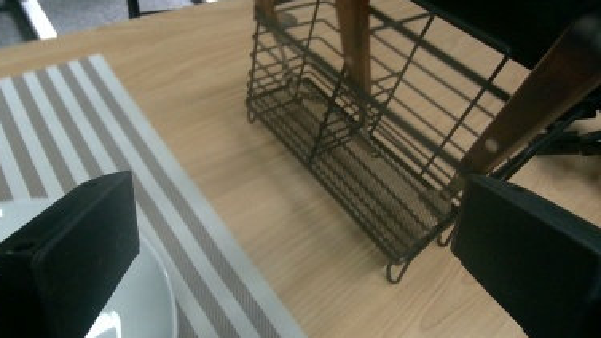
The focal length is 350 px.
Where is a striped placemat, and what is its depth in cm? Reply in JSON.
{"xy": [43, 129], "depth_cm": 31.9}
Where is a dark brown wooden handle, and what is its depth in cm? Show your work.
Location: (531, 118)
Opposite edges: (522, 84), (558, 115)
Size in the image = √((558 − 522)² + (115 − 84)²) = 48 px
Real size ≈ 1.6 cm
Depth = focal length × real size / size in the image = 350 × 1.6 / 48 = 11.7 cm
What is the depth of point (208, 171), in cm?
31.0
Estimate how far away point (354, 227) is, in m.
0.29
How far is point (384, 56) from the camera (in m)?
0.46
